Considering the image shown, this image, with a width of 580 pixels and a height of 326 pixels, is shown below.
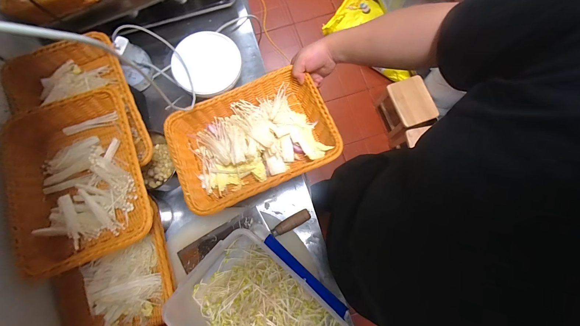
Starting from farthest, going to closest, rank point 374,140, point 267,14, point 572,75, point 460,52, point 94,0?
1. point 267,14
2. point 374,140
3. point 94,0
4. point 460,52
5. point 572,75

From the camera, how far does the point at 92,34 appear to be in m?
0.613

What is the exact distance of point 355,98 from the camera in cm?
168.6

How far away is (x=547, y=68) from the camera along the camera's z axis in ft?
0.742

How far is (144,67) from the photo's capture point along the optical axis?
745 millimetres

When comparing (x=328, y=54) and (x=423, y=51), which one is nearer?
(x=423, y=51)

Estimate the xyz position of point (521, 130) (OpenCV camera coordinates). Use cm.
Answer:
(20.6, -2.9, 22.9)

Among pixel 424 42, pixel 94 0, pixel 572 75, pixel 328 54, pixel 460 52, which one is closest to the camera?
pixel 572 75

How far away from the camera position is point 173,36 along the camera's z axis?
853 millimetres

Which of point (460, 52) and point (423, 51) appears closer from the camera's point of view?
point (460, 52)

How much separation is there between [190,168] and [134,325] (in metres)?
0.398

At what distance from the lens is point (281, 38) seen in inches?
70.52

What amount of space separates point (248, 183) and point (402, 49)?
41.2cm

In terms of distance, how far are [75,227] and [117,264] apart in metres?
0.124

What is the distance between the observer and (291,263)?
55.2 cm

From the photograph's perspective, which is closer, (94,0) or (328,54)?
(328,54)

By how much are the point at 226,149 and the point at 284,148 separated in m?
0.130

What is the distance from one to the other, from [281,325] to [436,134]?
1.730 feet

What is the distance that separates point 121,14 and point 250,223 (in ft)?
2.334

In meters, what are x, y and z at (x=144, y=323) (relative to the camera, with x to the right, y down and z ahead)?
(-0.340, 0.376, 0.602)

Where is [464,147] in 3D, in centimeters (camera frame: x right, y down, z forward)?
(18.3, -1.6, 27.0)

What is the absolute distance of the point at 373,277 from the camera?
14.28 inches

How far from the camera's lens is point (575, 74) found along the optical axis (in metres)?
0.205
